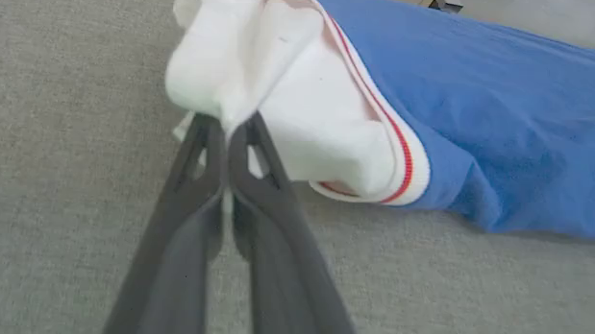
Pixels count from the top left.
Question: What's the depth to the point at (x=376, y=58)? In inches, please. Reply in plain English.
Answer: In camera coordinates, the point at (x=376, y=58) has a depth of 10.1 in.

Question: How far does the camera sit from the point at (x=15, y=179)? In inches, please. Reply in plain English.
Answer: The point at (x=15, y=179) sits 6.6 in from the camera.

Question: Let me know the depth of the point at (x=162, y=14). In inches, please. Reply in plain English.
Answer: Looking through the camera, the point at (x=162, y=14) is about 9.8 in away.

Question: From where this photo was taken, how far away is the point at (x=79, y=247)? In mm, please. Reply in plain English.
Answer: From the lens, the point at (x=79, y=247) is about 167 mm away.

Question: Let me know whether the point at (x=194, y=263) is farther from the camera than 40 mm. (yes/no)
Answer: Yes.

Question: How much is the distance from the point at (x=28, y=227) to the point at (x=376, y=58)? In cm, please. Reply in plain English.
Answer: A straight line from the point at (x=28, y=227) to the point at (x=376, y=58) would be 18.8 cm long.

